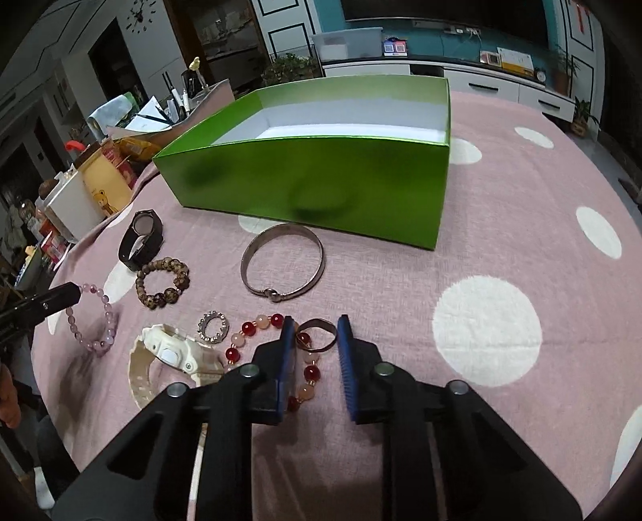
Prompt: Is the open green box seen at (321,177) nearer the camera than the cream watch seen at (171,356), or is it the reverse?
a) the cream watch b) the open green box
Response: a) the cream watch

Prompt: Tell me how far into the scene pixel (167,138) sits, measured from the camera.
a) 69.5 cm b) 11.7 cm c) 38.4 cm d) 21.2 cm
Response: c) 38.4 cm

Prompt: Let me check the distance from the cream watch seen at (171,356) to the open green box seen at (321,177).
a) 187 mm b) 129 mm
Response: b) 129 mm

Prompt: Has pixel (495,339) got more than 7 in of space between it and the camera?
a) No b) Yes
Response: a) No

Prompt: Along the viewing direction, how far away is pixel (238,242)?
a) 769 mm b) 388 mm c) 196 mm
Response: c) 196 mm

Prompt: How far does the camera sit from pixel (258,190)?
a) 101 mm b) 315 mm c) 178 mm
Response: c) 178 mm

